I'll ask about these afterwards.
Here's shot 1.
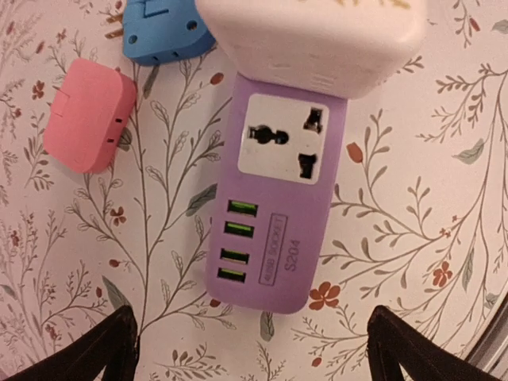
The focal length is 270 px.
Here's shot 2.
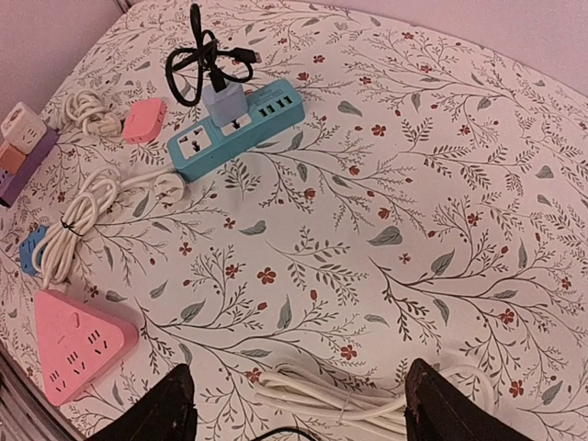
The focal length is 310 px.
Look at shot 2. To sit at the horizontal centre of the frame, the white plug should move right.
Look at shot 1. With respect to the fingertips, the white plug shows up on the right side of the frame.
